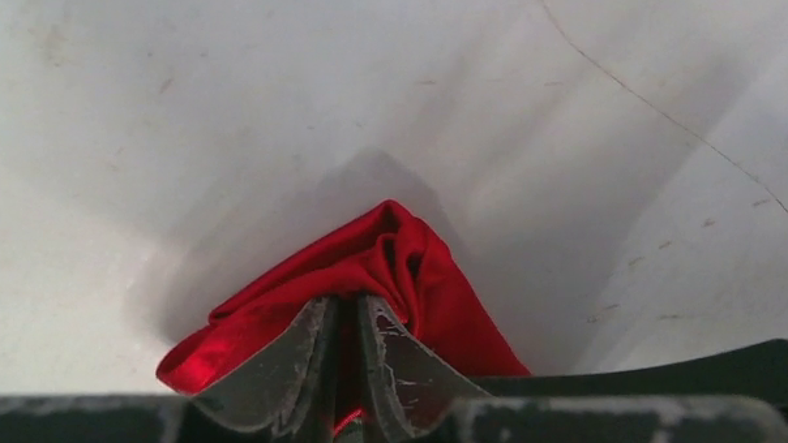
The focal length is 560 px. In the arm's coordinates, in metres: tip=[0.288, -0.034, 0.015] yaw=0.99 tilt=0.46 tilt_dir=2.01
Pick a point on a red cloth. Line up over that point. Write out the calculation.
Red cloth: at (381, 256)
Spot straight below the gripper: (336, 284)
Gap right in the picture ≈ 0.011 m
Gap up in the picture ≈ 0.013 m
Picture right, in the arm's axes = (cos(yaw), sin(yaw)) = (cos(0.99), sin(0.99)) = (0.549, 0.836)
Picture up, in the arm's axes = (-sin(yaw), cos(yaw)) = (-0.836, 0.549)
Move = gap right × picture right + gap up × picture up = 0.011 × (0.549, 0.836) + 0.013 × (-0.836, 0.549) = (-0.005, 0.016) m
Goal = tip + move = (0.288, -0.034) + (-0.005, 0.016) = (0.283, -0.018) m
Length of the move = √((-0.005)² + 0.016²) = 0.017 m
Lined up already (within 0.02 m)? 0.017 < 0.02, so yes
